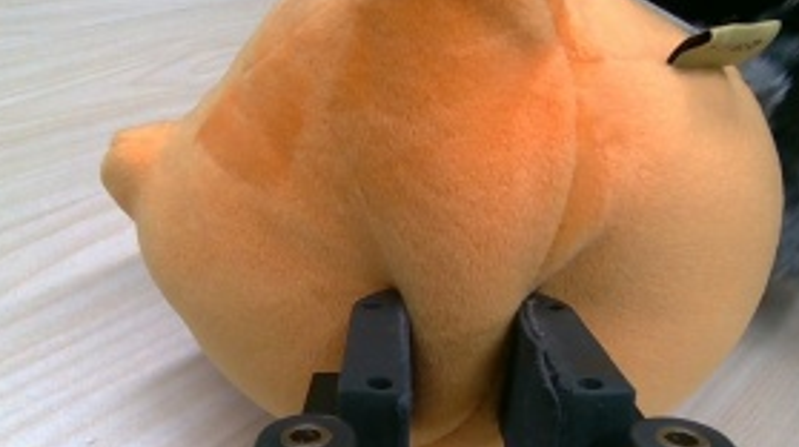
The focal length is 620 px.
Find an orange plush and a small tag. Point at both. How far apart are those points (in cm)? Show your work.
Orange plush: at (451, 147), depth ≈ 10.6 cm
Small tag: at (725, 47), depth ≈ 12.0 cm
Gap across the image ≈ 6.0 cm
Depth gap = 12.0 − 10.6 = 1.4 cm
Distance = √(gap across the image² + depth gap²) = √(6.0² + 1.4²) = 6.2 cm
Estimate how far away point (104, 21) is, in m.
0.280
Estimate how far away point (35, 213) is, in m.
0.200
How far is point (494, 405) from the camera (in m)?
0.106
